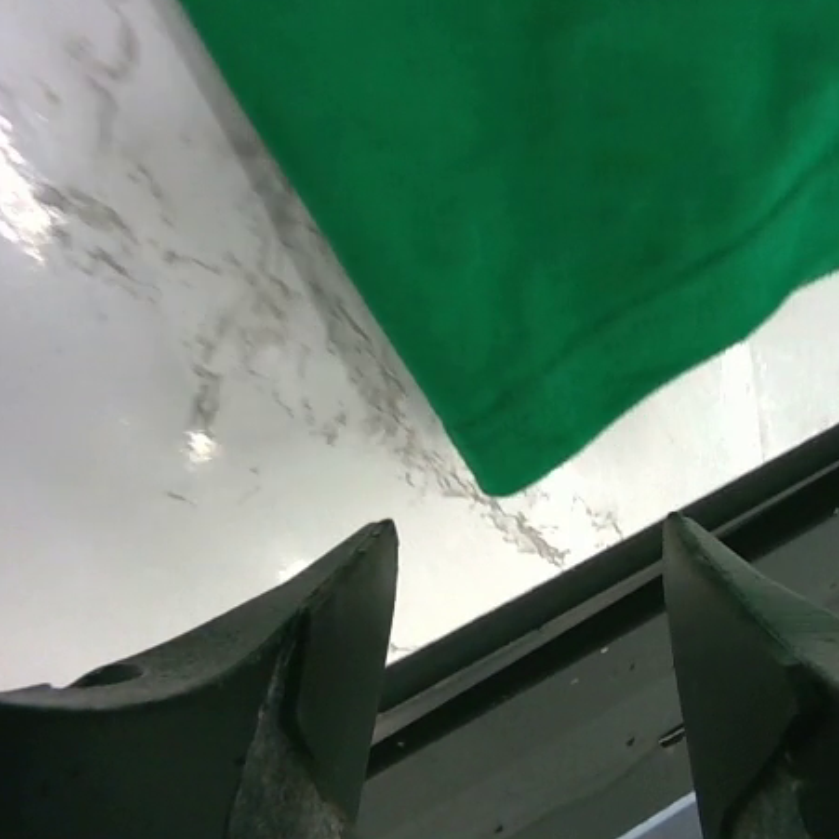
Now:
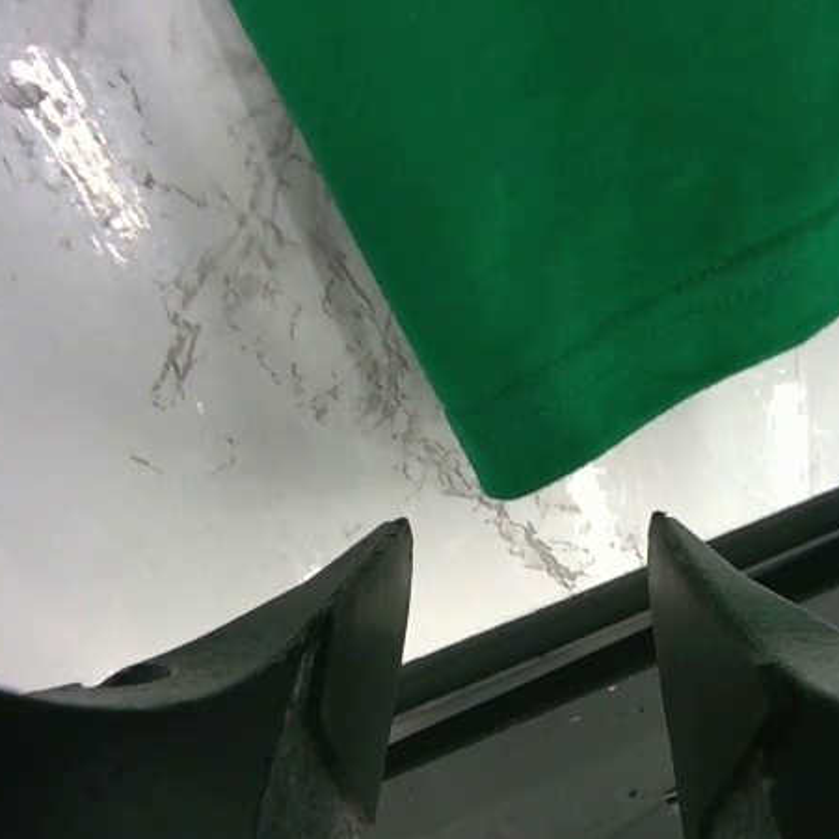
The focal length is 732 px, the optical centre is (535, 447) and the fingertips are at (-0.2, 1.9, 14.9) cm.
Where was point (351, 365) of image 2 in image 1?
[355, 393]
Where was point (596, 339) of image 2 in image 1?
[569, 352]
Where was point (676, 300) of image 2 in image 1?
[634, 313]
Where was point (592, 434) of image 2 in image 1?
[572, 432]
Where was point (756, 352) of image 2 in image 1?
[705, 349]
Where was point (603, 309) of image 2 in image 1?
[573, 326]
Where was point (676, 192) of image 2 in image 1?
[628, 226]
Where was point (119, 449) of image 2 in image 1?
[155, 488]
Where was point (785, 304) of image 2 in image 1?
[726, 307]
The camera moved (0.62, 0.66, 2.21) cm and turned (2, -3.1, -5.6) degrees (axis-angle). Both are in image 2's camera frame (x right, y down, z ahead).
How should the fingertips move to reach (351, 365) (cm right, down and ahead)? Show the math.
In image 1: (355, 393)
Lens distortion: small
Without the rotation = (355, 393) rotated by (-2, 3.1, 5.6) degrees = (402, 404)
Disparity in x = 402 - 351 = 51 px
Pixels from centre = 402 - 535 = -133 px
Depth = (focal length * move right - pixels from centre * move ahead) / disparity = (732 * 0.62 - (-133) * 2.21) / 51 = (453.84 - (-293.93)) / 51 = 747.77 / 51 = 14.7 cm
Right of the camera = (x - centre x) * depth / focal length = (351 - 535) * 14.7 / 732 = -3.7 cm
Down from the camera = (y - centre y) * depth / focal length = (365 - 447) * 14.7 / 732 = -1.6 cm
Offset = (right, down, depth) - fingertips = (-3.7, -1.6, 14.7) - (-0.2, 1.9, 14.9) = (-3.5, -3.5, -0.2) cm
Is that point where the fingertips would close? no
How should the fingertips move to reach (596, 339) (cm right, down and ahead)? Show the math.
In image 1: (569, 352)
Lens distortion: small
Without the rotation = (569, 352) rotated by (-2, 3.1, 5.6) degrees = (616, 383)
Disparity in y = 383 - 339 = 44 px
Pixels from centre = 383 - 447 = -64 px
Depth = (focal length * move down - pixels from centre * move ahead) / disparity = (732 * 0.66 - (-64) * 2.21) / 44 = (483.12 - (-141.44)) / 44 = 624.56 / 44 = 14.2 cm
Right of the camera = (x - centre x) * depth / focal length = (596 - 535) * 14.2 / 732 = 1.2 cm
Down from the camera = (y - centre y) * depth / focal length = (339 - 447) * 14.2 / 732 = -2.1 cm
Offset = (right, down, depth) - fingertips = (1.2, -2.1, 14.2) - (-0.2, 1.9, 14.9) = (1.4, -4.0, -0.7) cm
Is that point where the fingertips would close? no
